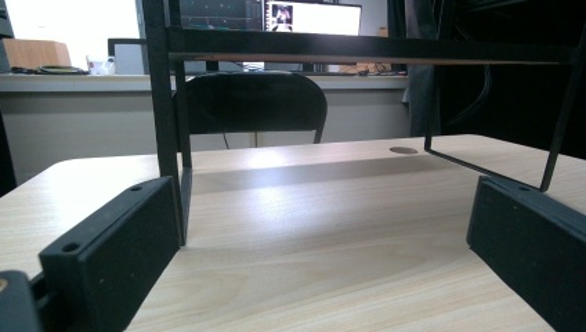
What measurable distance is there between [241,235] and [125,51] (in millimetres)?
2202

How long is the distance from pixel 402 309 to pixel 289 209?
0.18 m

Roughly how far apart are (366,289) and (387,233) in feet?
0.32

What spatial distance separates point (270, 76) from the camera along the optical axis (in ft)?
2.47

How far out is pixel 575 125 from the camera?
107.9 centimetres

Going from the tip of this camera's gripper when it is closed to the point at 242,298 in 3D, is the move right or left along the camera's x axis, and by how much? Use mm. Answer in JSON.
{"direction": "left", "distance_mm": 47}

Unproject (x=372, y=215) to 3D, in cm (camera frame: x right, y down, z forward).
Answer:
(9.5, 5.7, 35.7)

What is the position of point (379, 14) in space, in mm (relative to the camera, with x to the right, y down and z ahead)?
(1005, -1763, 3465)

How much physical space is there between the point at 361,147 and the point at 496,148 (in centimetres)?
30.1

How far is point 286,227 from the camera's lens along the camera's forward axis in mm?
326

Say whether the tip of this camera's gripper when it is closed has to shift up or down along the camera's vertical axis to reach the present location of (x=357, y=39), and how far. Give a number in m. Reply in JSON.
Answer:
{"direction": "up", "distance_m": 0.125}

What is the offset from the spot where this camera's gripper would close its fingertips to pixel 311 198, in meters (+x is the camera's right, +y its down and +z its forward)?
(0.016, 0.035, 0.287)

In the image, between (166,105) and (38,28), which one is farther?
(38,28)

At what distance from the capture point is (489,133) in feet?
4.72

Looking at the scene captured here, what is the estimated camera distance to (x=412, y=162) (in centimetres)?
56.5

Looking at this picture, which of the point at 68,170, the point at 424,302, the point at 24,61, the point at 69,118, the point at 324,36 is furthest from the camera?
the point at 24,61

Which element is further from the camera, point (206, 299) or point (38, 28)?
point (38, 28)

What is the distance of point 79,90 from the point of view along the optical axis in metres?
1.23

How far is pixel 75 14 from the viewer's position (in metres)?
2.96

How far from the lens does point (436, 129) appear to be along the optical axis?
4.794ft

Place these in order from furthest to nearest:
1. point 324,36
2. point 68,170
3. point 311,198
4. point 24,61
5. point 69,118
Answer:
point 24,61, point 69,118, point 68,170, point 311,198, point 324,36

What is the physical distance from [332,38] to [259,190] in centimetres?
23.3

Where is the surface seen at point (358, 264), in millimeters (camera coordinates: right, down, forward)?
(57, 85, 261)

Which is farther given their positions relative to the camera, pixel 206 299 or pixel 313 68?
pixel 313 68

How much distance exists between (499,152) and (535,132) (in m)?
0.90

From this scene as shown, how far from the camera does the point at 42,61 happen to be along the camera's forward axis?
282.8 cm

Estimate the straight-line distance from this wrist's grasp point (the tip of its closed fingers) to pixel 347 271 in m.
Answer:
0.17
